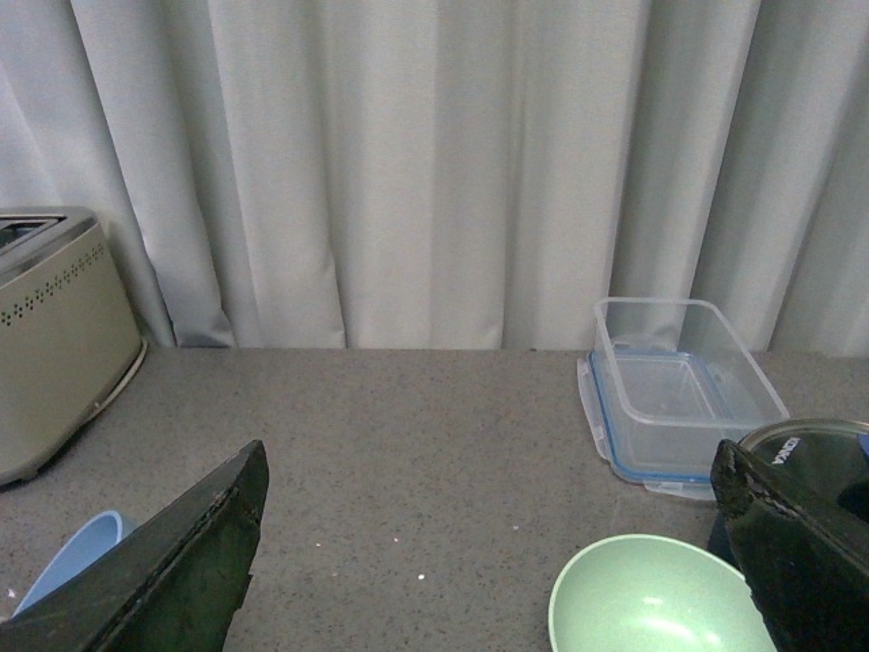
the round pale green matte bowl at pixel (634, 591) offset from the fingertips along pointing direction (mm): 146
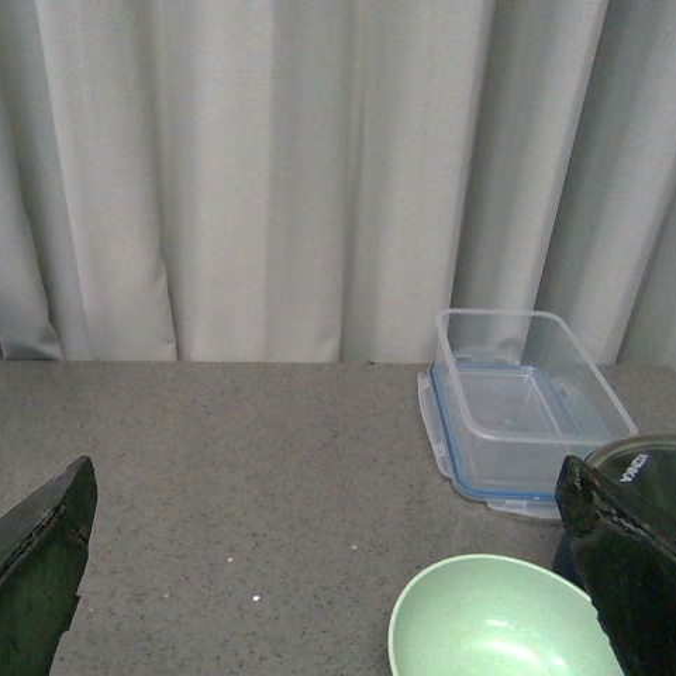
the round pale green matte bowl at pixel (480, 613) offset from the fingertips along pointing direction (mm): 146
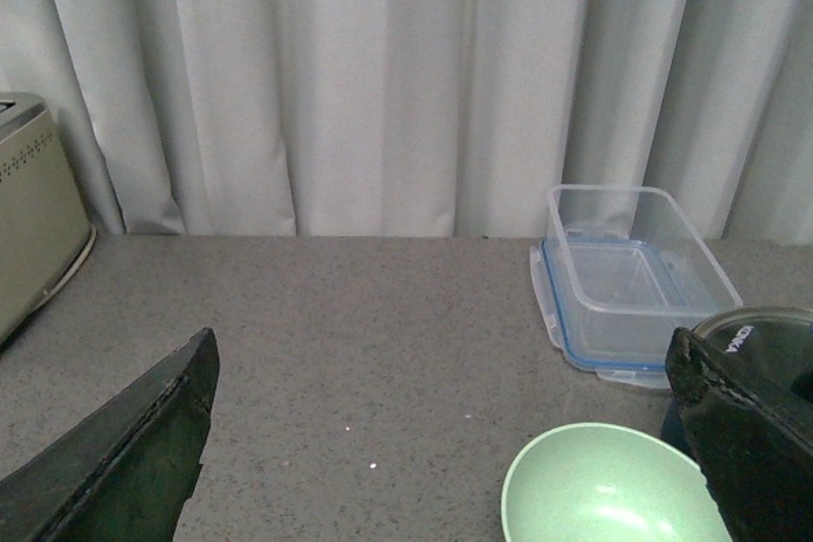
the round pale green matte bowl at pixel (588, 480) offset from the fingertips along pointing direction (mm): 147
